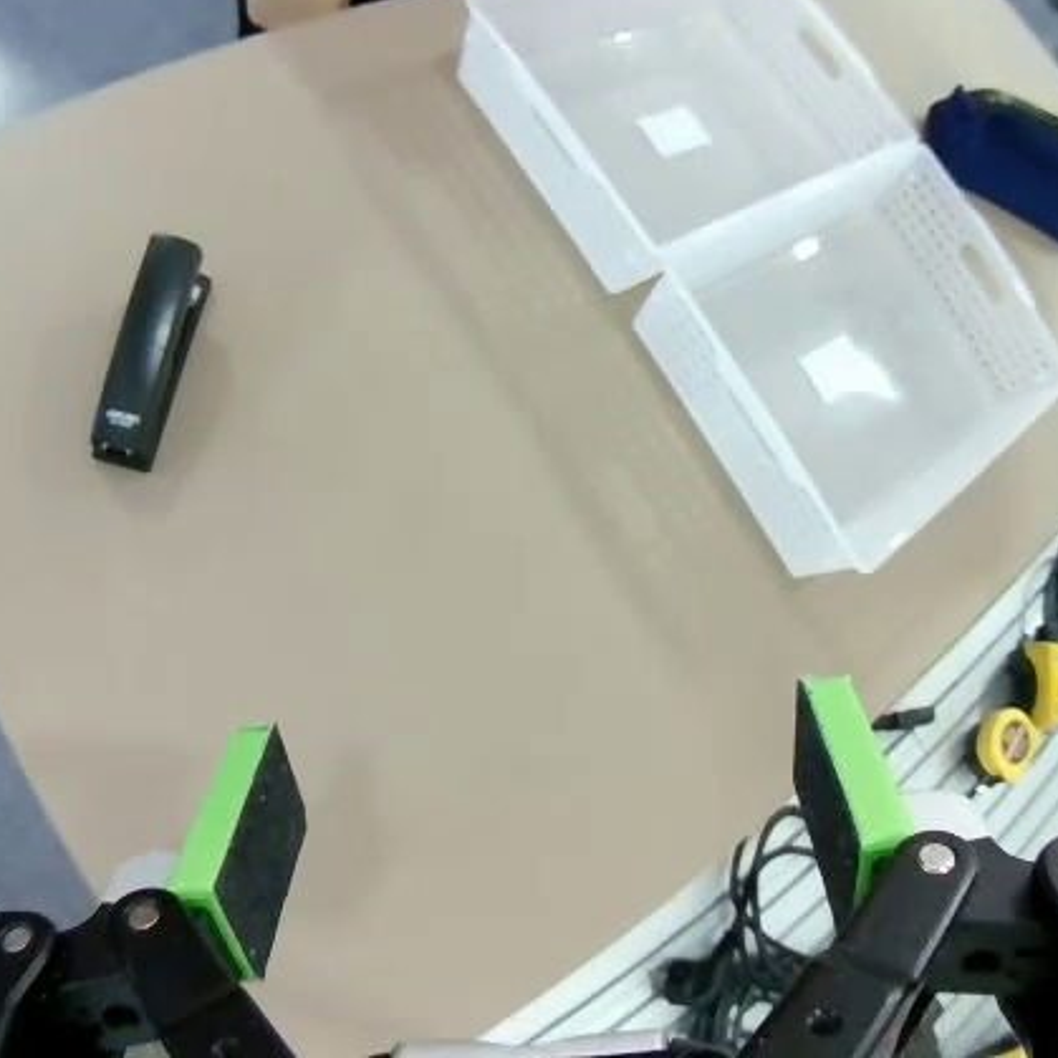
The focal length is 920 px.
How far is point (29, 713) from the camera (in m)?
0.41
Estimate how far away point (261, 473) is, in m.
0.48
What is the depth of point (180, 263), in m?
0.45
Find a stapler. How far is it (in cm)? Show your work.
Position in the image: (147, 347)
Edges: (114, 462), (186, 242)
Span in pixels = √((186 - 114)² + (462 - 242)²) = 231 px
Physical span ≈ 12.0 cm
Depth = focal length × physical span / span in pixels = 920 × 12.0 / 231 = 47.8 cm
